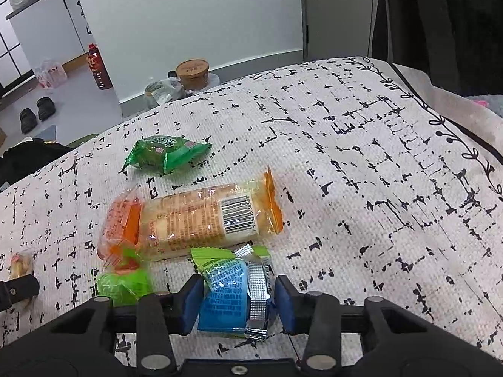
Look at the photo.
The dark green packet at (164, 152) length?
approx. 6.1 cm
